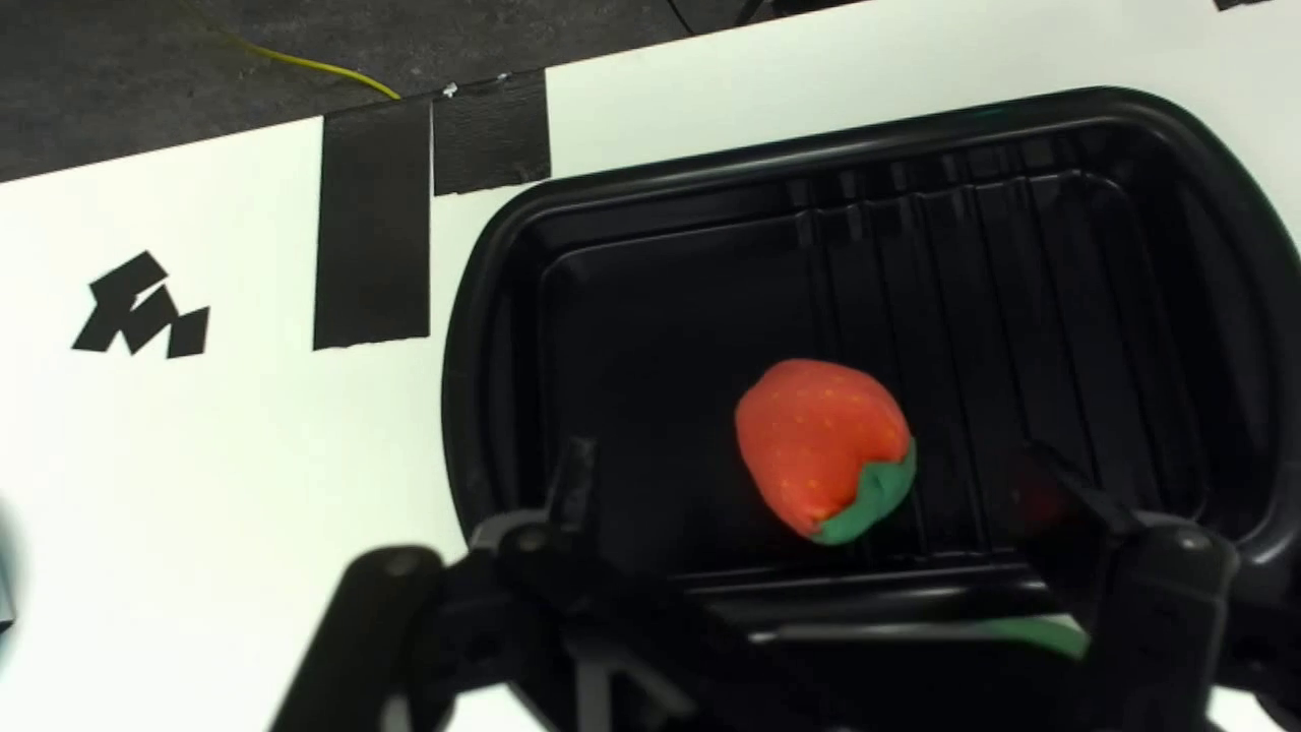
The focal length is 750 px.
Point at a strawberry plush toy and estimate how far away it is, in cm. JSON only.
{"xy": [819, 432], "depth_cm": 20.2}
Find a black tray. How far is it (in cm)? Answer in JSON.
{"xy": [661, 326], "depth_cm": 26.4}
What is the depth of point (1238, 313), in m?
0.212
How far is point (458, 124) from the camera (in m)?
0.299
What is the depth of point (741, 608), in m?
0.210
